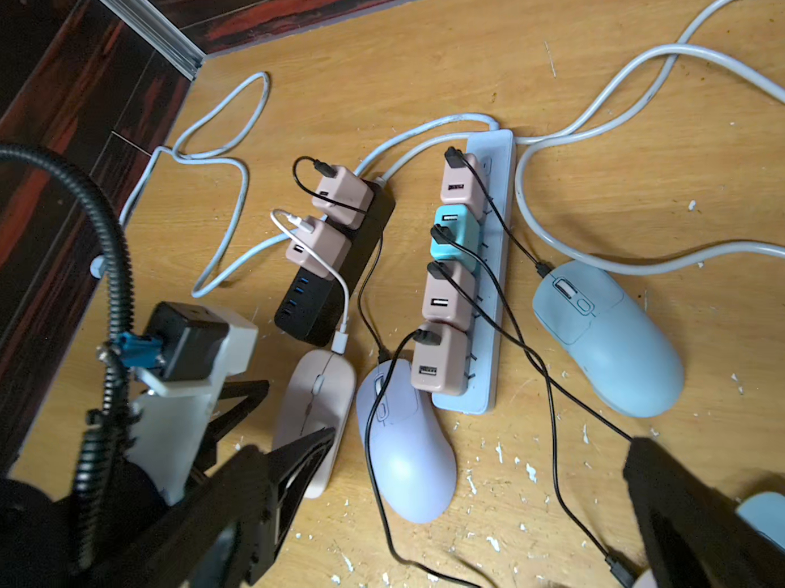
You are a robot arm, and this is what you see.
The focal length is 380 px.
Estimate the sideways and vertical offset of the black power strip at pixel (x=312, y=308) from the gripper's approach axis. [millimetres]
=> Shift 123 millimetres left and 119 millimetres down.
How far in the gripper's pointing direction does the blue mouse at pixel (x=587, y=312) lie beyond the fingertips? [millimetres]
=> 152 millimetres along the approach axis.
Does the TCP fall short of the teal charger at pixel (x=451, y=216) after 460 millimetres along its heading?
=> No
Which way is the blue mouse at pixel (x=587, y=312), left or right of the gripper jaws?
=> I'd say right.
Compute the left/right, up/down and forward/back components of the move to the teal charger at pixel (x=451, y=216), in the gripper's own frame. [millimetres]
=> You'd move 4 millimetres right, 22 millimetres down and 205 millimetres forward.
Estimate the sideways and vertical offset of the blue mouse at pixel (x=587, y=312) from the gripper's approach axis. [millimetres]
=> To center the blue mouse at pixel (x=587, y=312) on the tool axis, the gripper moves 96 millimetres right and 67 millimetres down.
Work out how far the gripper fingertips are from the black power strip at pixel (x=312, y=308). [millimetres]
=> 285 millimetres in a straight line.
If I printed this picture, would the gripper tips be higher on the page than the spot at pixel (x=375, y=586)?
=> Yes.
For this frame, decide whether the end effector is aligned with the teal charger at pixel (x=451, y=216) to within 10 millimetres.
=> No
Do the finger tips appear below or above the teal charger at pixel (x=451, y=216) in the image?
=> The finger tips appear below the teal charger at pixel (x=451, y=216) in the image.
